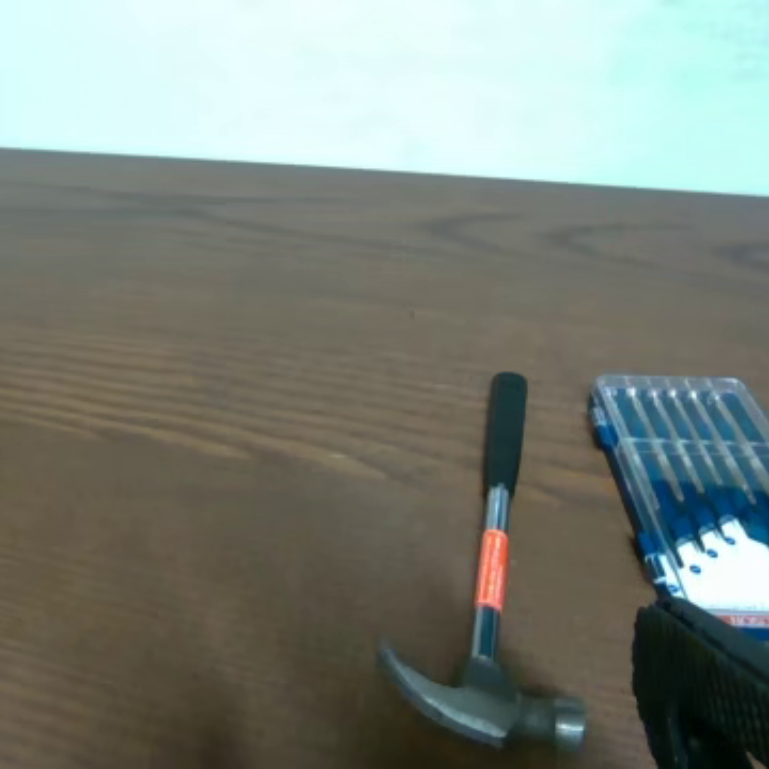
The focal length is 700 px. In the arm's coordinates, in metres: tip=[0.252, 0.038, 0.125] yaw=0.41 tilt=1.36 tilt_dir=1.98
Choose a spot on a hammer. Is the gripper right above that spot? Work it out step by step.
Hammer: at (481, 708)
Where the gripper would land: below the image
Error right in the image ≈ 0.055 m
Error up in the image ≈ 0.051 m
Image right, in the arm's axes = (cos(yaw), sin(yaw)) = (cos(0.41), sin(0.41)) = (0.917, 0.399)
Image up, in the arm's axes = (-sin(yaw), cos(yaw)) = (-0.399, 0.917)
Move = error right × image right + error up × image up = 0.055 × (0.917, 0.399) + 0.051 × (-0.399, 0.917) = (0.030, 0.069) m
Target = tip + move = (0.252, 0.038) + (0.030, 0.069) = (0.282, 0.107) m
Length of the move = √(0.030² + 0.069²) = 0.075 m
Lined up (within 0.02 m)? 0.075 ≥ 0.02, so no
